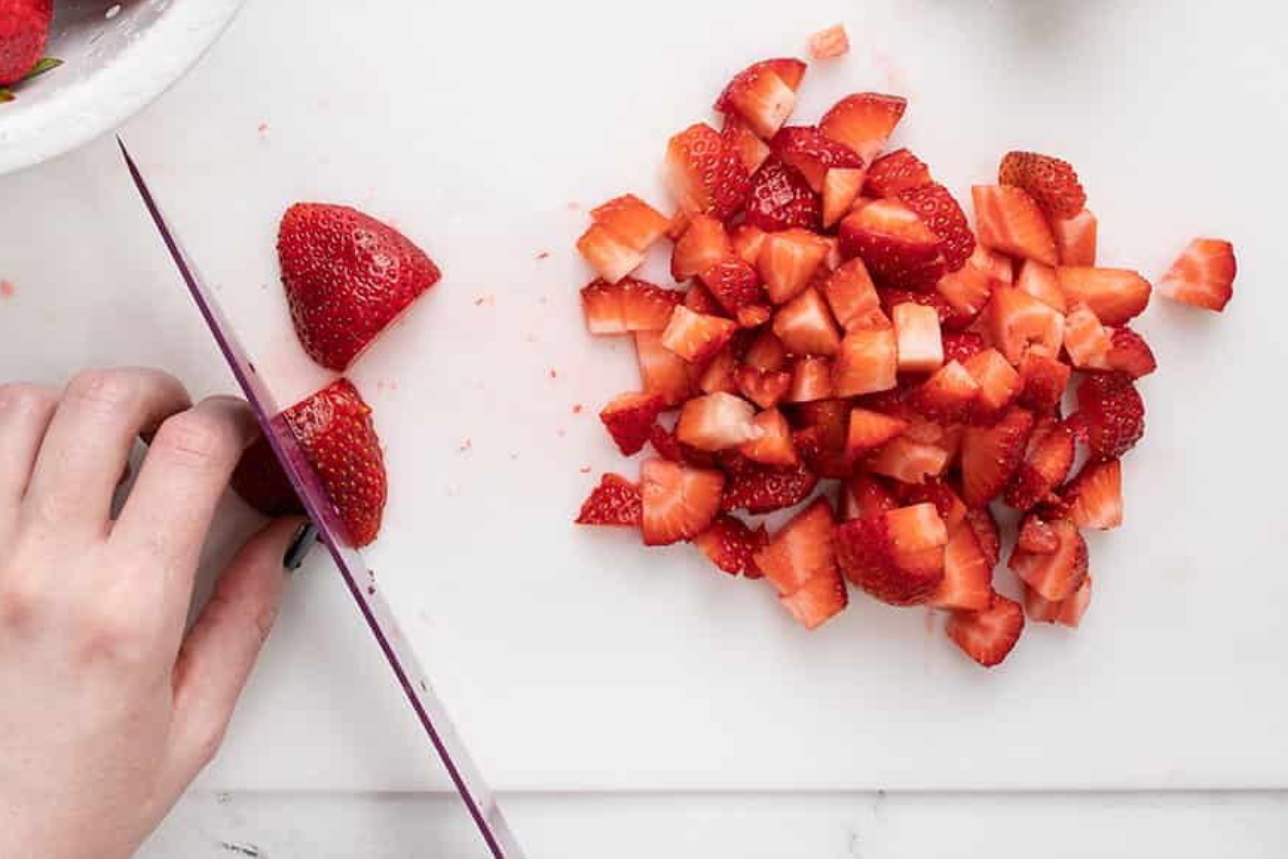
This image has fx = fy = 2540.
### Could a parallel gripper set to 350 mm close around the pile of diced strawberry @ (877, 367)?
yes

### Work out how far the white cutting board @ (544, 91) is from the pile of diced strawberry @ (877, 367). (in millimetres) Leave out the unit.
110

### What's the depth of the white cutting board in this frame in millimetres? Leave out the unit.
653

